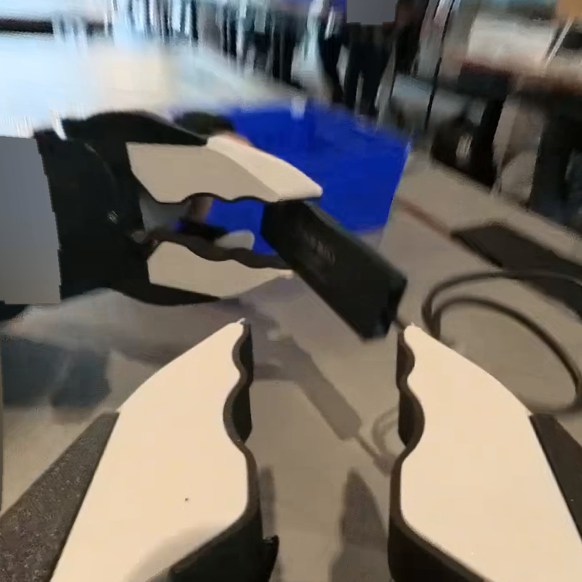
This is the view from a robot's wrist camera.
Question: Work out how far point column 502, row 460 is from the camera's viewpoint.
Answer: about 2.9 inches

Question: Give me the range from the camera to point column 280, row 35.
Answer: about 156.0 inches

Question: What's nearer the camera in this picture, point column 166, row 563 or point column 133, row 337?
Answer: point column 166, row 563

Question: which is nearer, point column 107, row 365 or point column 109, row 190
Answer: point column 109, row 190

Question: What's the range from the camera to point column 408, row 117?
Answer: about 169.0 inches

